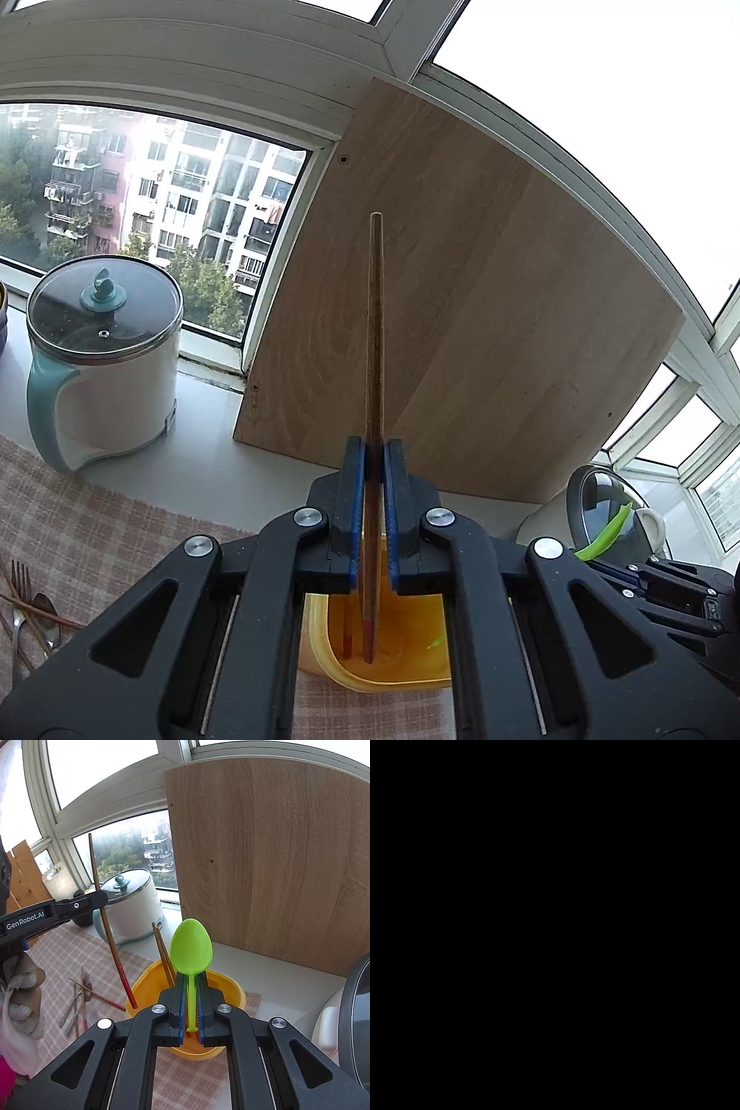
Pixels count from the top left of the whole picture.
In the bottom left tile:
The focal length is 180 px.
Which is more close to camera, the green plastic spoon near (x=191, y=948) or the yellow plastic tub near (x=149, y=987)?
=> The green plastic spoon.
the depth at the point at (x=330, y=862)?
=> 0.199 m.
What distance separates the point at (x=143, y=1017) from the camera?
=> 0.072 m.
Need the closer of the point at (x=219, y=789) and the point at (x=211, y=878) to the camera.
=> The point at (x=219, y=789).
